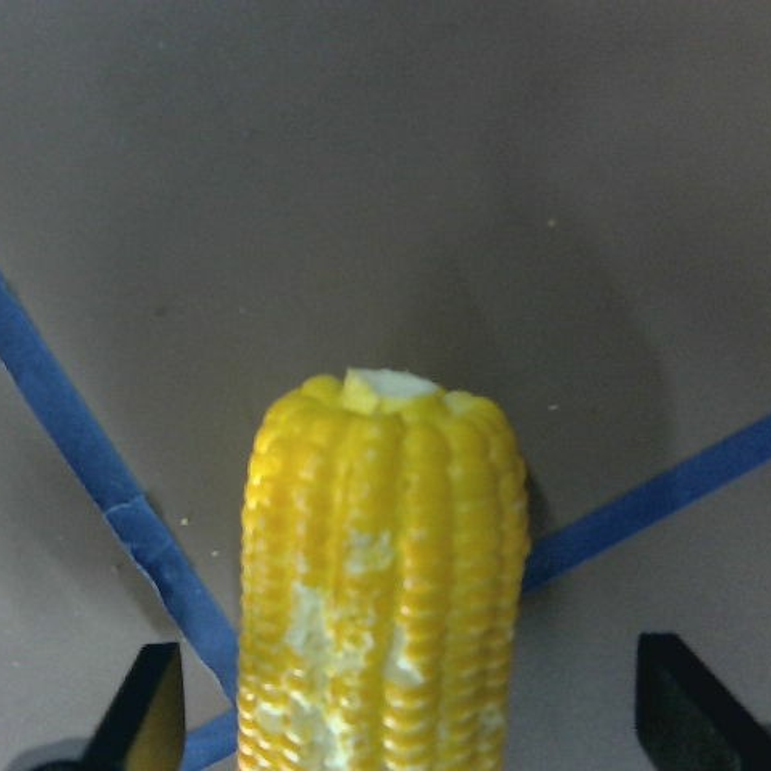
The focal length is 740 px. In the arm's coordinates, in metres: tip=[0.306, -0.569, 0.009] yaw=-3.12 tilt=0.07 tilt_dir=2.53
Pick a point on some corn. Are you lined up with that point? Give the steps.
Corn: at (386, 506)
Going straight down, the gripper lands at: (404, 655)
Gap right in the image ≈ -0.007 m
Gap up in the image ≈ 0.045 m
Image right, in the arm's axes = (cos(yaw), sin(yaw)) = (cos(-3.12), sin(-3.12)) = (-1.000, -0.022)
Image up, in the arm's axes = (-sin(yaw), cos(yaw)) = (0.022, -1.000)
Move = gap right · image right + gap up · image up = -0.007 · (-1.000, -0.022) + 0.045 · (0.022, -1.000) = (0.008, -0.045) m
New position = tip + move = (0.306, -0.569) + (0.008, -0.045) = (0.314, -0.614) m
Distance to move = √(0.008² + (-0.045)²) = 0.046 m
Lined up (within 0.02 m)? 0.046 ≥ 0.02, so no
